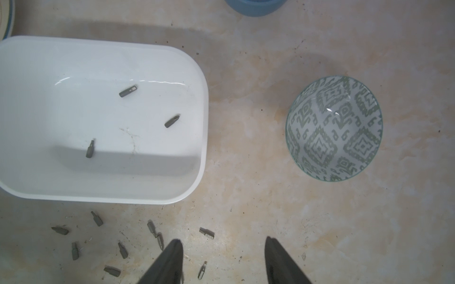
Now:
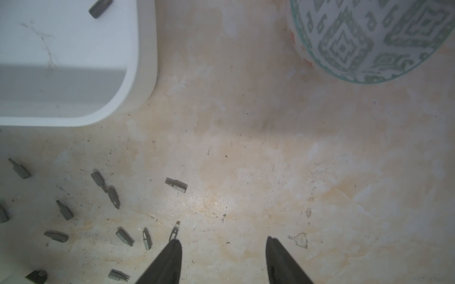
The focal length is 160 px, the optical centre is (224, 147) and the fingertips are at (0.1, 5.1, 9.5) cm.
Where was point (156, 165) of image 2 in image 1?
[193, 218]
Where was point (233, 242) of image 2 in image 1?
[247, 279]
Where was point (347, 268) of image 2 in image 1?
out of view
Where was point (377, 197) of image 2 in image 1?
[354, 245]
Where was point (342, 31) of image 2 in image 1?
[318, 138]
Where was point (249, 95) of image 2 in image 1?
[260, 172]
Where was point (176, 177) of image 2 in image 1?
[207, 227]
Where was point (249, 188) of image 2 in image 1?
[259, 237]
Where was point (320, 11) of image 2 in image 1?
[304, 127]
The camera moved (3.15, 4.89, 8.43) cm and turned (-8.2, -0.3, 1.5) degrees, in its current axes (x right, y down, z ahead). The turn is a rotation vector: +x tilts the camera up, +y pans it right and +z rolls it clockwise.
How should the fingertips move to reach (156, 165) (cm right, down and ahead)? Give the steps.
Match in image 1: (193, 218)
Lens distortion: small
Corrected for the turn = (193, 218) rotated by (8.2, 0.3, -1.5) degrees = (197, 193)
Shift in x = 197 - 156 = 41 px
Pixels from centre = 197 - 224 = -27 px
Depth = (focal length × move right - pixels from centre × move ahead) / shift = (160 × 3.15 - (-27) × 8.43) / 41 = (504 - (-227.61)) / 41 = 731.61 / 41 = 17.8 cm
Right of the camera ≈ -7.7 cm
Down from the camera ≈ 1.8 cm
Offset = (right, down, depth) - fingertips = (-7.7, 1.8, 17.8) - (0.1, 5.1, 9.5) = (-7.8, -3.3, 8.3) cm
Between the fingers? no
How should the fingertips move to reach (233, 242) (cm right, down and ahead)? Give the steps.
Match in image 1: (247, 279)
Lens distortion: small
Corrected for the turn = (247, 279) rotated by (8.2, 0.3, -1.5) degrees = (248, 244)
Shift in x = 248 - 233 = 15 px
Pixels from centre = 248 - 224 = 24 px
Depth = (focal length × move right - pixels from centre × move ahead) / shift = (160 × 3.15 - 24 × 8.43) / 15 = (504 - 202.32) / 15 = 301.68 / 15 = 20.1 cm
Right of the camera ≈ 1.2 cm
Down from the camera ≈ 11.1 cm
Offset = (right, down, depth) - fingertips = (1.2, 11.1, 20.1) - (0.1, 5.1, 9.5) = (1.1, 6.0, 10.6) cm
Between the fingers? no
